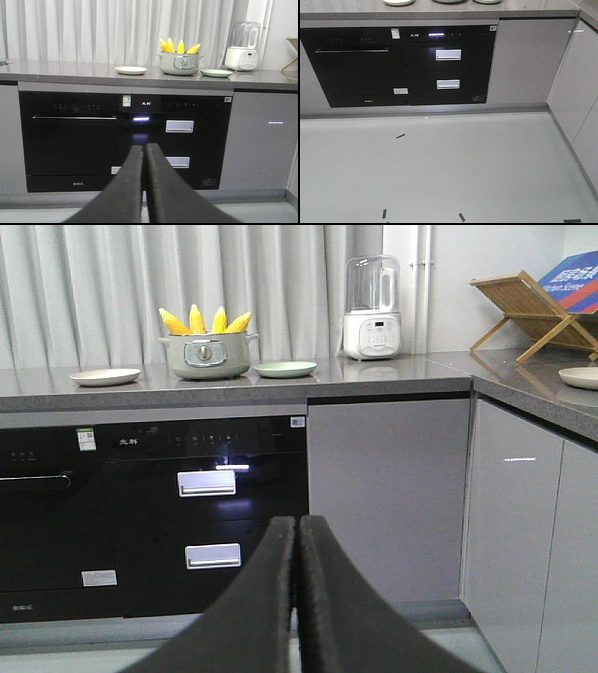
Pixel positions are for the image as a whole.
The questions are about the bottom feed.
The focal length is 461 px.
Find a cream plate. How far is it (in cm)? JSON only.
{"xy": [105, 377], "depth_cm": 132.7}
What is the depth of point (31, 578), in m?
1.39
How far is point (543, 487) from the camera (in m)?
0.96
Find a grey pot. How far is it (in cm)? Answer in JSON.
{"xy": [207, 356], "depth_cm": 132.1}
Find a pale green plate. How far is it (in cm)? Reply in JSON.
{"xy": [285, 369], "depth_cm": 136.4}
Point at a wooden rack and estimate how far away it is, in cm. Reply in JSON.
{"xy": [533, 309], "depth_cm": 153.1}
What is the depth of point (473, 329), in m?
1.88
